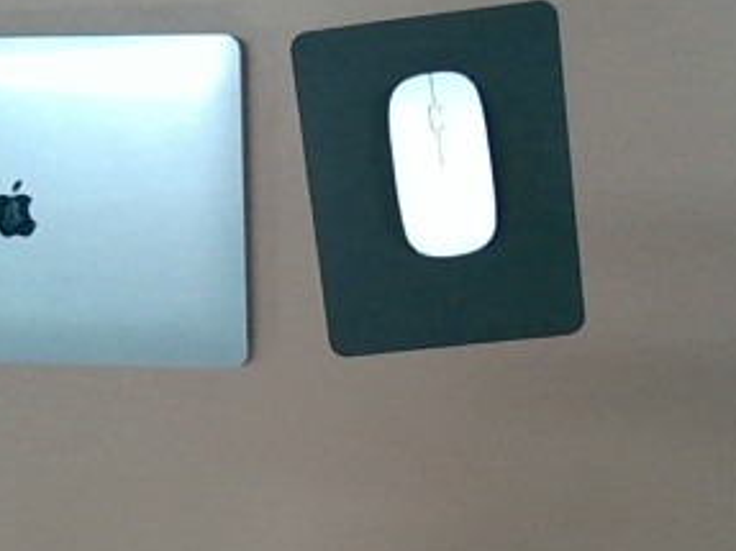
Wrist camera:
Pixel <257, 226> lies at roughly 63.9 cm from the camera.
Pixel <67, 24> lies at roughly 62.1 cm from the camera.
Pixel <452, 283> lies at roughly 63.9 cm from the camera.
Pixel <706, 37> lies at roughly 60.0 cm from the camera.
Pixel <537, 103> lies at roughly 61.4 cm from the camera.
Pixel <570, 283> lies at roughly 63.4 cm from the camera.
